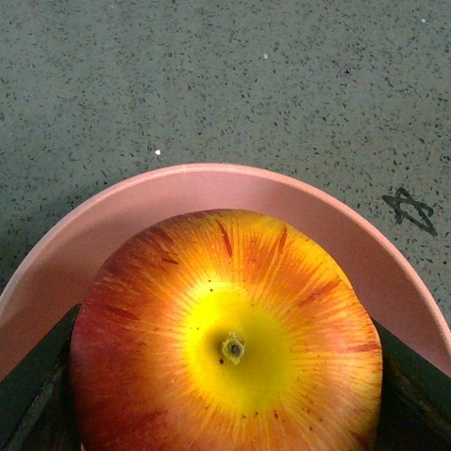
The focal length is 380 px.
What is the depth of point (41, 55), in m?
0.21
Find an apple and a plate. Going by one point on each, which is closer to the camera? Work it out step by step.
Apple: pixel (224, 335), depth ≈ 7.1 cm
Plate: pixel (96, 225), depth ≈ 11.7 cm
Depths: 7.1 < 11.7
Closer: apple
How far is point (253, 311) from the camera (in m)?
0.07
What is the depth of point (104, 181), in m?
0.18
